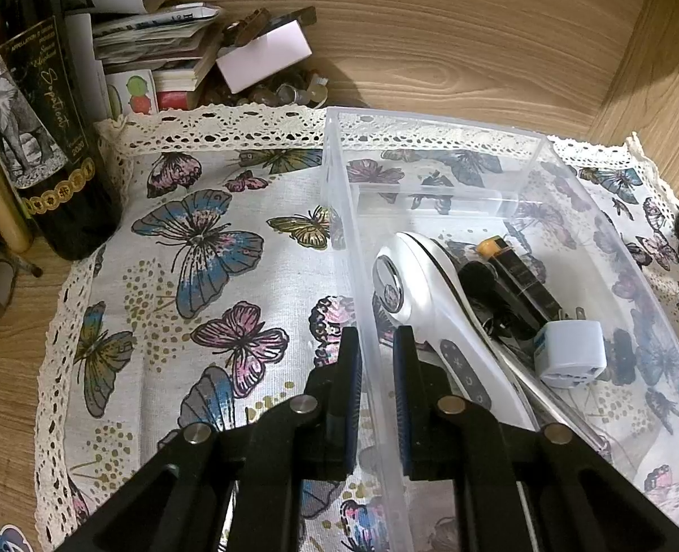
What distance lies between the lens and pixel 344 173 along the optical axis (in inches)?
6.05

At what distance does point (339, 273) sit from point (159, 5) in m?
0.260

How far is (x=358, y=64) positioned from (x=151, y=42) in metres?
0.218

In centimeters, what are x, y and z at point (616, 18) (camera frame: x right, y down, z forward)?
(35.2, -33.3, 24.3)

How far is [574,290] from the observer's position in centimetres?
21.8

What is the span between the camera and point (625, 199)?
31.0 cm

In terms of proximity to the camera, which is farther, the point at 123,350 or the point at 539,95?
the point at 539,95

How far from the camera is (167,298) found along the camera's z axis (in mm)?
186

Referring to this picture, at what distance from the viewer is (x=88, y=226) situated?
196 millimetres

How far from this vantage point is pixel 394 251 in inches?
6.85

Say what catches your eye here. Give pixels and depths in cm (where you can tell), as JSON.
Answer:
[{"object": "bench", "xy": [12, 326]}, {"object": "back wall", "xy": [435, 26], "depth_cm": 28.1}]

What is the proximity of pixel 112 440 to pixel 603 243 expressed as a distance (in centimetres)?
30.1

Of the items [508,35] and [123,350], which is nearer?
[123,350]

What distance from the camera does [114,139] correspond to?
8.14 inches

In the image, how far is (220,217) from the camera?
0.222m

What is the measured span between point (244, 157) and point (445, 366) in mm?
203

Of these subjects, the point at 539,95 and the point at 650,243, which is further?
the point at 539,95

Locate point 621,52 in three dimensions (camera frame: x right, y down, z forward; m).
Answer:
(0.382, -0.305, 0.282)
